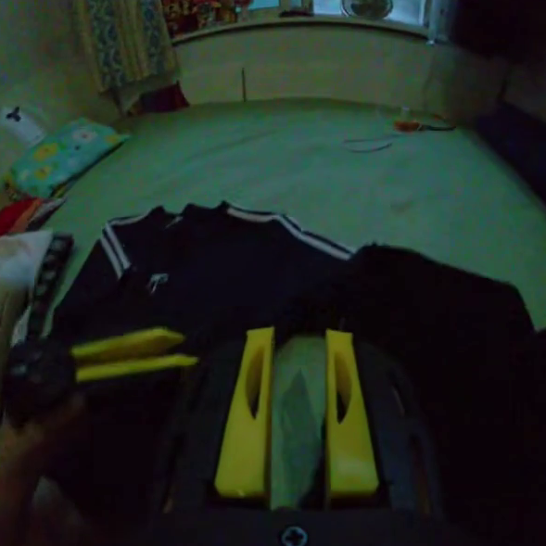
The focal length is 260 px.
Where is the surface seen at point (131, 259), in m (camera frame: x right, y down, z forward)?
(-0.291, -0.041, 0.503)

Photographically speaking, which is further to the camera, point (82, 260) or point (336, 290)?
point (82, 260)

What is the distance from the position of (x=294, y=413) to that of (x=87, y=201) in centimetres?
97.9

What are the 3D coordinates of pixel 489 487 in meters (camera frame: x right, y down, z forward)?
(0.259, 0.236, 0.160)

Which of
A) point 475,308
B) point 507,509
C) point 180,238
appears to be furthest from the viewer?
point 180,238

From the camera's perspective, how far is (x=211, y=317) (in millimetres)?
384

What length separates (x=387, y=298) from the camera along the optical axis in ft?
1.116

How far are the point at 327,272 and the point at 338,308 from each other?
75mm

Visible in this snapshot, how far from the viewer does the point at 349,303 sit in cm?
35.2

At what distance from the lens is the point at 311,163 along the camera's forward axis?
0.714 metres

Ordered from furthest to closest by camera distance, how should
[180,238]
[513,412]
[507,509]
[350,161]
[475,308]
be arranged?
[350,161]
[180,238]
[475,308]
[513,412]
[507,509]

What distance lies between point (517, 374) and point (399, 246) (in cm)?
29.7

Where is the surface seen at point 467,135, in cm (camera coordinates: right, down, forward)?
(85.9, -71.3, 94.6)

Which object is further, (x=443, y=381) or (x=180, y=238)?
(x=180, y=238)

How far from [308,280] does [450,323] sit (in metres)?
0.223

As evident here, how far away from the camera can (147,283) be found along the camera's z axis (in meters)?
0.459

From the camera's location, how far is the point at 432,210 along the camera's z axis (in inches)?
20.55

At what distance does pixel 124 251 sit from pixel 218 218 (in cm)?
21.0

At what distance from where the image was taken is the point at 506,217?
0.510m

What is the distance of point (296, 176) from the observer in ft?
2.181

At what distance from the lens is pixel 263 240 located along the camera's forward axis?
0.486 metres

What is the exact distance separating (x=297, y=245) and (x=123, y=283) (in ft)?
1.102
